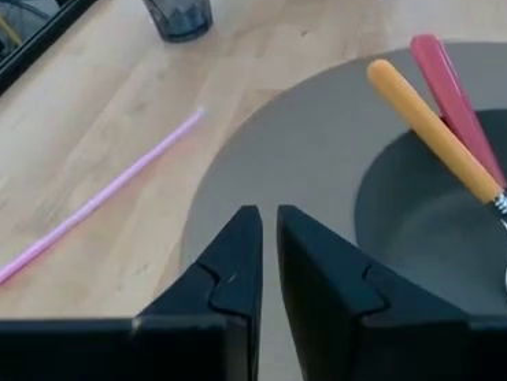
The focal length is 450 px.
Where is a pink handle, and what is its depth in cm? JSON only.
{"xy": [428, 48], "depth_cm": 25.4}
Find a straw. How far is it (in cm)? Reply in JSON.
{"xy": [29, 255], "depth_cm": 32.9}
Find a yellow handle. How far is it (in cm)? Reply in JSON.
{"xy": [485, 184], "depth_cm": 23.2}
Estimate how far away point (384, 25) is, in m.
0.438
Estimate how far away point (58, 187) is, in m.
0.379
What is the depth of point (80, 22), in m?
0.621
